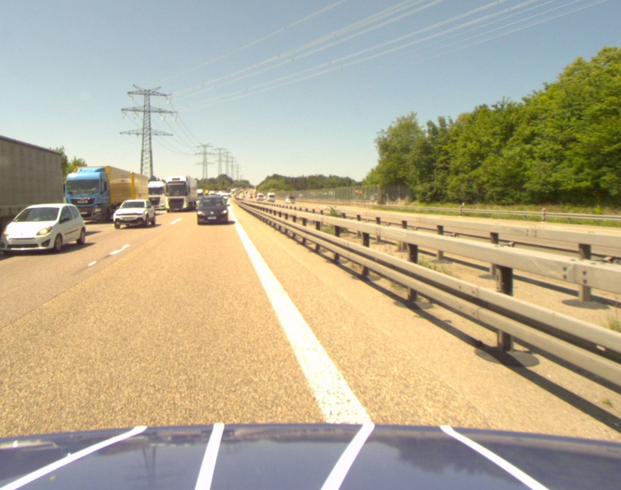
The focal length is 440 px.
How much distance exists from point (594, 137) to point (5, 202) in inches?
1716

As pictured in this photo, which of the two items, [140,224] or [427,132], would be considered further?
[427,132]

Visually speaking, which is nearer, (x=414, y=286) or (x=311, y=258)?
(x=414, y=286)

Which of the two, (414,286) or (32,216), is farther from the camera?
(32,216)

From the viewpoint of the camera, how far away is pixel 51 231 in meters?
11.6

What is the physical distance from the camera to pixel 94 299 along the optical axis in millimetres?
6978

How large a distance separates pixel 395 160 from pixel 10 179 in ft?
201

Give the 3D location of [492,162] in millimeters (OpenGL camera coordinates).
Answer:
(18082, 8894, -50627)

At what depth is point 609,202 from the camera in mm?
40350

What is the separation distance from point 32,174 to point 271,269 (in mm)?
12356

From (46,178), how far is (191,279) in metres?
12.9

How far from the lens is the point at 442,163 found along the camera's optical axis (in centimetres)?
5971

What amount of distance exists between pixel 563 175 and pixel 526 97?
13895 mm

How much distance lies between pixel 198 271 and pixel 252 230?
36.8 ft

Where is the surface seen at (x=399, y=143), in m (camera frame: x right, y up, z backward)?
(12.37, 15.52, -70.13)

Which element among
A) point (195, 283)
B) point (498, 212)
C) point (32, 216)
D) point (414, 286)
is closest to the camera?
point (414, 286)

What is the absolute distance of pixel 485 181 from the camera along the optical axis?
171 feet

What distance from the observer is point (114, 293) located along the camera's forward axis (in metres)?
7.47

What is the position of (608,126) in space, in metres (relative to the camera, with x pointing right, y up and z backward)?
(21.11, 8.94, -37.25)

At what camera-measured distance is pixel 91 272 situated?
950 centimetres

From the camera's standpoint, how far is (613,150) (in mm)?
38200

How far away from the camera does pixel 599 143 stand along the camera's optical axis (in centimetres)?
3896

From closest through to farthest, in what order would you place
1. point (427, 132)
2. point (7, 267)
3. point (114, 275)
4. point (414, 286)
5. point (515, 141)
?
1. point (414, 286)
2. point (114, 275)
3. point (7, 267)
4. point (515, 141)
5. point (427, 132)
